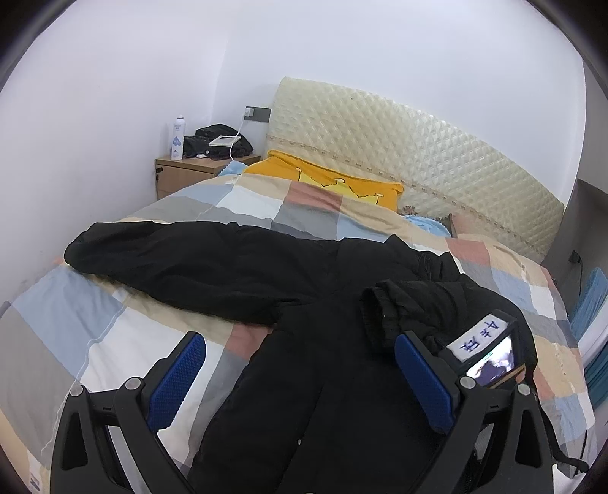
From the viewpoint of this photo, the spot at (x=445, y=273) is 19.2 inches away.
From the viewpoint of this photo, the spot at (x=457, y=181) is 34.2 inches away.
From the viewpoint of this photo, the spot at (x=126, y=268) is 11.7 inches away.
